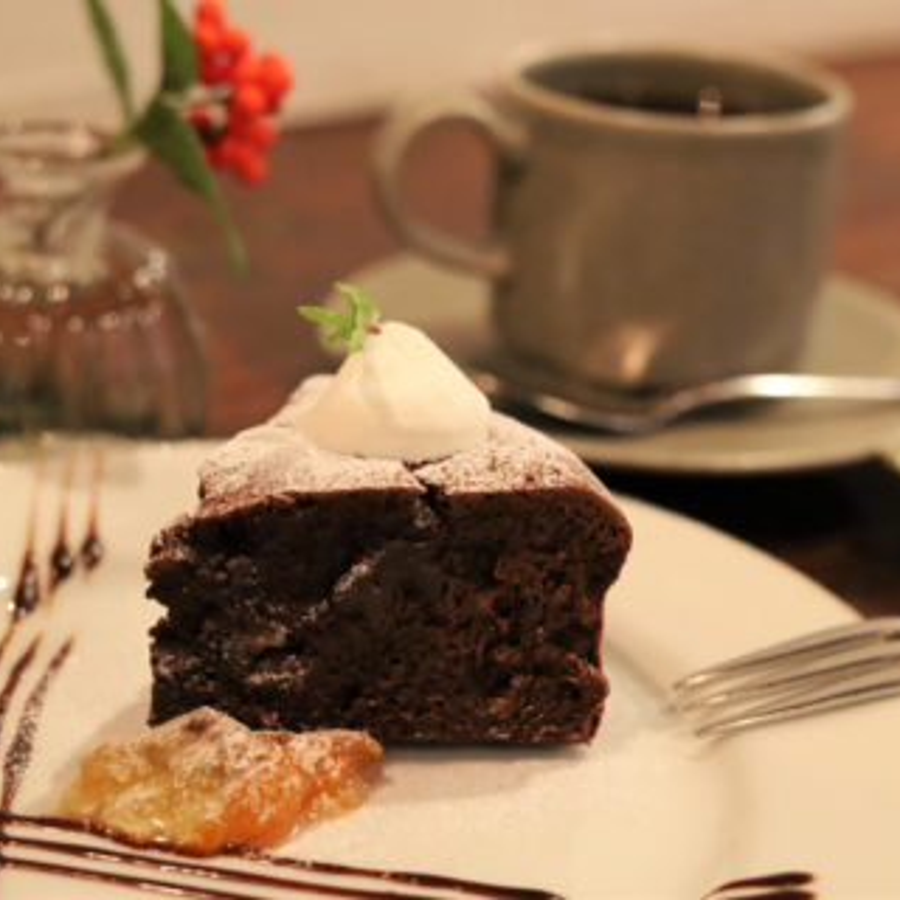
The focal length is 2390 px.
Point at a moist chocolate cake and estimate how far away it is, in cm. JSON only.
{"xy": [389, 589], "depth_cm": 38.6}
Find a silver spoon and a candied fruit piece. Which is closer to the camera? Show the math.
Silver spoon: at (772, 383), depth ≈ 48.7 cm
Candied fruit piece: at (220, 783), depth ≈ 36.7 cm
Compare the depths: 36.7 < 48.7
Closer to the camera: candied fruit piece
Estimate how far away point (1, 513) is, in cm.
41.4
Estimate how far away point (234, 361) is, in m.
0.515
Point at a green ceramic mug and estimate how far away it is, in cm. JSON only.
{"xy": [645, 209], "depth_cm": 47.1}
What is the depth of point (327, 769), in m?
0.374
